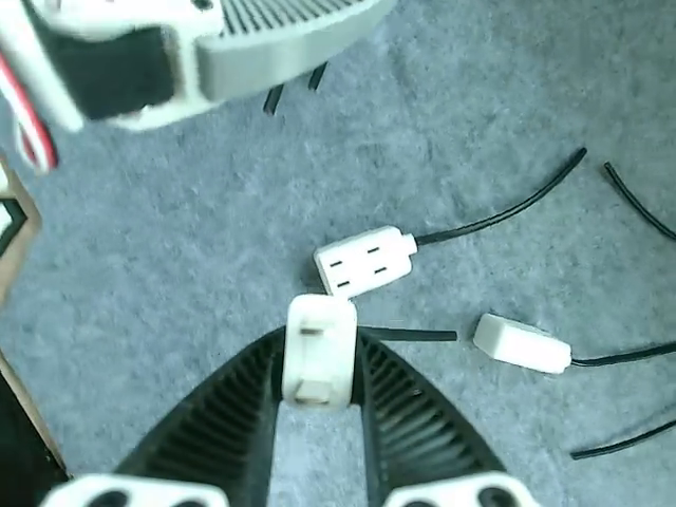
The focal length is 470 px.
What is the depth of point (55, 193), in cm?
24.3
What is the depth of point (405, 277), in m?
0.280
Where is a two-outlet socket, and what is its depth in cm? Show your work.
Location: (365, 263)
Opposite edges: (321, 277), (417, 243)
Apparent size = √((417 - 321)² + (277 - 243)²) = 102 px
Real size ≈ 5.9 cm
Distance from the camera = focal length × real size / apparent size = 470 × 5.9 / 102 = 27.2 cm
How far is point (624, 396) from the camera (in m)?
0.318
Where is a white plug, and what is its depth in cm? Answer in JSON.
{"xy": [316, 353], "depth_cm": 11.8}
